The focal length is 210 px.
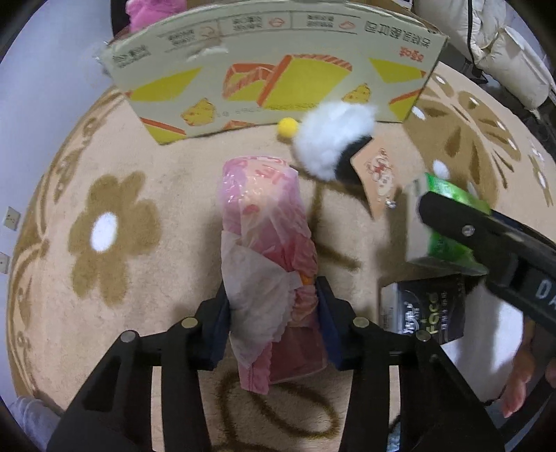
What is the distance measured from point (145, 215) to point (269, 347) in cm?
12.9

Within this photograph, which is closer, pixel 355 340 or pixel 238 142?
pixel 355 340

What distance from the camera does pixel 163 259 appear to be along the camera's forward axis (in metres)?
0.131

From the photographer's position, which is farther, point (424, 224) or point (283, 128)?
point (283, 128)

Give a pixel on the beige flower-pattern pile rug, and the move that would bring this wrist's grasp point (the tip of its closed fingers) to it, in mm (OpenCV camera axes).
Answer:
[114, 195], offset (-143, -63, 21)

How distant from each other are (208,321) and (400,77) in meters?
0.205

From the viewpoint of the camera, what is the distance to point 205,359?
0.062 metres

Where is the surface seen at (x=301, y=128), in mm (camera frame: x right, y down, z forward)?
(18, -66, 133)

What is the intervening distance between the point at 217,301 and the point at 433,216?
0.383ft

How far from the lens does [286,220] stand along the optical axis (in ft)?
0.360

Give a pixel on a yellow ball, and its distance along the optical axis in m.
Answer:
(288, 128), 0.147 m

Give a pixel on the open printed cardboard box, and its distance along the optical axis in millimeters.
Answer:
(278, 73), 118 millimeters

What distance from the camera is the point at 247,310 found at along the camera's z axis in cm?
9.2

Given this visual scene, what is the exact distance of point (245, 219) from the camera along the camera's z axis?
0.351ft

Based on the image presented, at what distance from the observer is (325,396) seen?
9.8 centimetres

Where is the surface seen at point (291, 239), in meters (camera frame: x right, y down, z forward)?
(0.008, 0.007, 0.107)

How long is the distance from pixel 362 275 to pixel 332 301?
44 millimetres

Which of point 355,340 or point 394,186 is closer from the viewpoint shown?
point 355,340

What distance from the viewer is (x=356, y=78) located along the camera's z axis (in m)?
0.123

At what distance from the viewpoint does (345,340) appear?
0.228 ft
